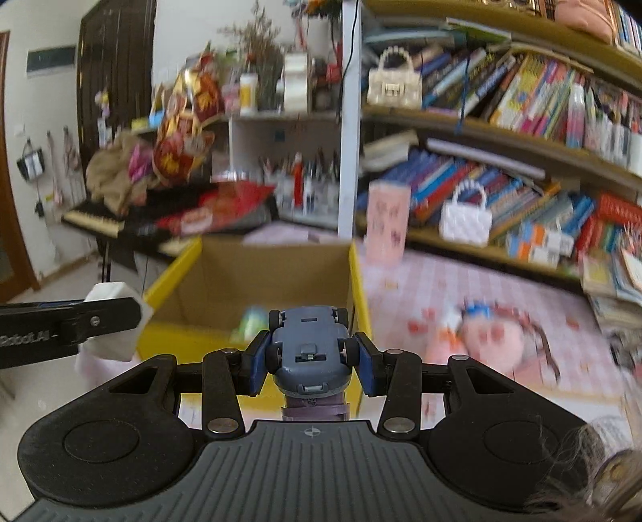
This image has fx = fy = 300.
pixel x=429, y=185 observed depth - 27in
pixel x=456, y=305 camera range - 19in
range to pixel x=435, y=111 - 22in
pixel x=155, y=40 observed depth - 42in
range to pixel x=143, y=235 - 25in
Euclidean pixel x=155, y=40–pixel x=429, y=185 - 61in
pixel x=129, y=129 camera distance - 42in
